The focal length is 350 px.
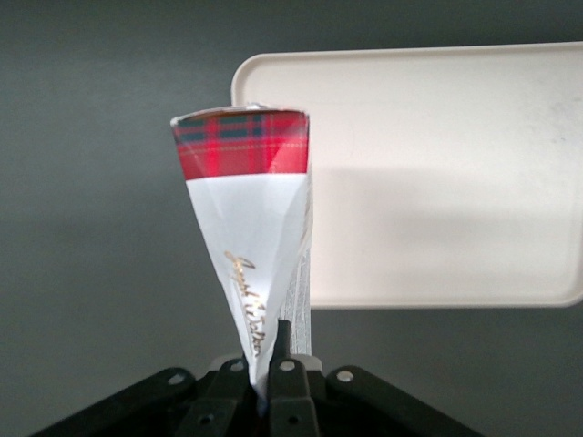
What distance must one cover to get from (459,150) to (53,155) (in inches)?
17.03

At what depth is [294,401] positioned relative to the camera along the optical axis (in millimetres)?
90

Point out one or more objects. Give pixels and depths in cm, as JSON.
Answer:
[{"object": "cream-white tray", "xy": [437, 173], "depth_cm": 36.2}, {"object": "red cookie box", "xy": [250, 237], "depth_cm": 12.1}]

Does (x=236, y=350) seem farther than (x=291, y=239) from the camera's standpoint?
Yes

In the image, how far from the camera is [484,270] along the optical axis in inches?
14.87

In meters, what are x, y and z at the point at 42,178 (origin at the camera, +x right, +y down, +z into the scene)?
(-0.280, -0.050, 0.390)

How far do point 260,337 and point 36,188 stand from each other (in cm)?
39.7

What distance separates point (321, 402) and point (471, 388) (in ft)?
1.262

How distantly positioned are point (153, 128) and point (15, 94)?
15.2cm

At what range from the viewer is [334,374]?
11.0 cm

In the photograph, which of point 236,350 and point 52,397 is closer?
point 236,350

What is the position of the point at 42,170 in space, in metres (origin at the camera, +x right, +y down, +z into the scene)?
(-0.279, -0.058, 0.389)

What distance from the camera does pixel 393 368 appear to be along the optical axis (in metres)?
0.408

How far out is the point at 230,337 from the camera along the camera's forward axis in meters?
0.413

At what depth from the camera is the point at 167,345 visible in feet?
1.379

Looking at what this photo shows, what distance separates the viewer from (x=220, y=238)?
121 millimetres

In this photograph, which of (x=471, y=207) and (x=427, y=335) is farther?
(x=427, y=335)

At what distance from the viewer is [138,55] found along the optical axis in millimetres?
360
